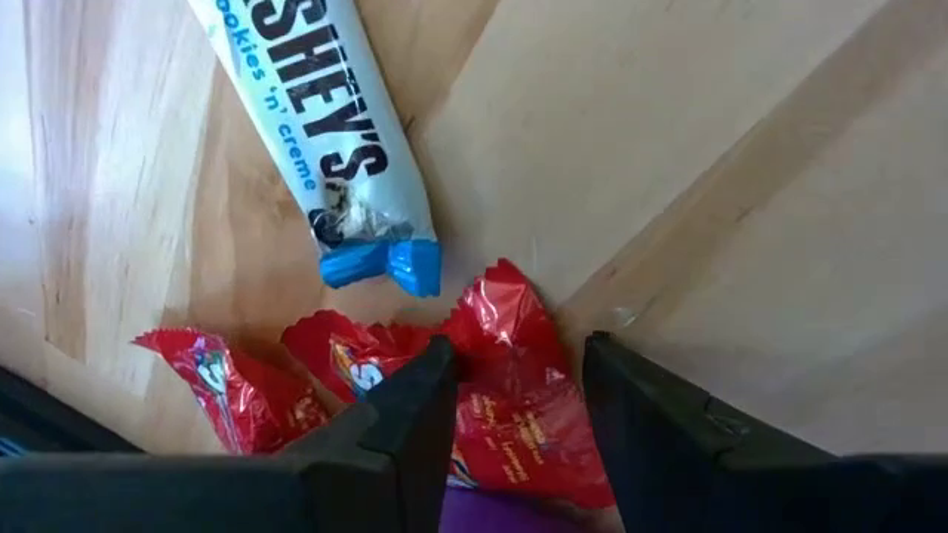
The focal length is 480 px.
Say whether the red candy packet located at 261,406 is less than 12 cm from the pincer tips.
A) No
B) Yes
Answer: B
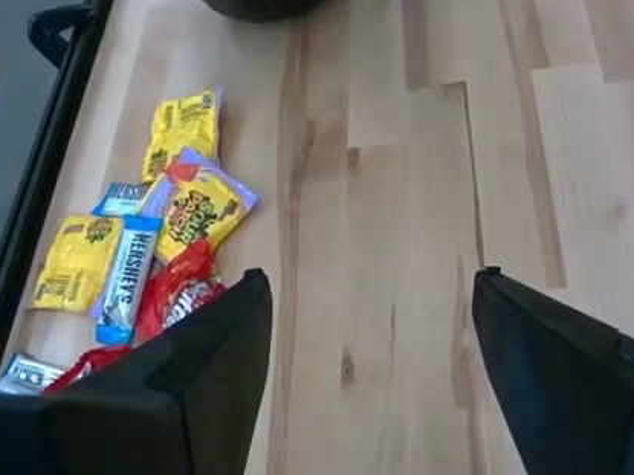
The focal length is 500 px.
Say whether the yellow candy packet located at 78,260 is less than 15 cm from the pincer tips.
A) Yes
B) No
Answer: B
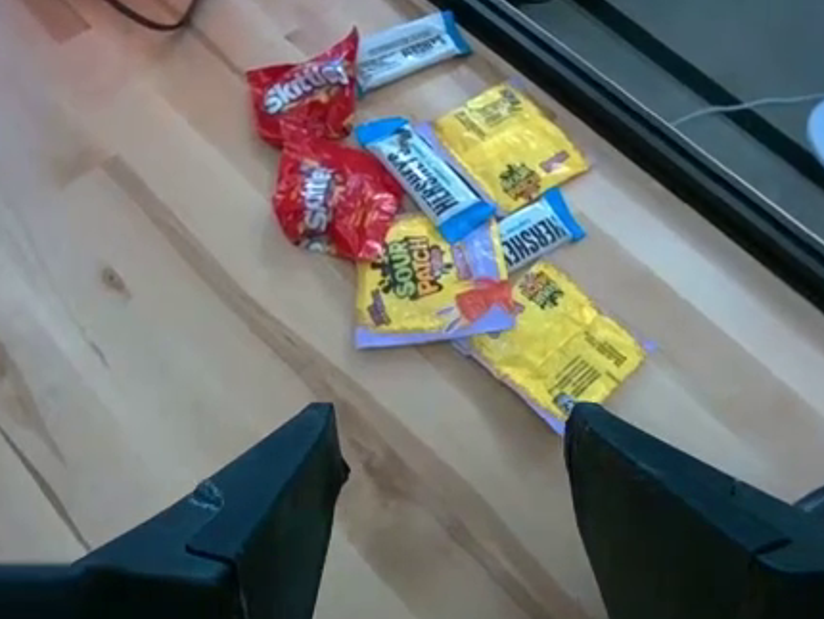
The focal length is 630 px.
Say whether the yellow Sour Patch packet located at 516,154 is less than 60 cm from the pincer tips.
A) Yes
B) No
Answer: A
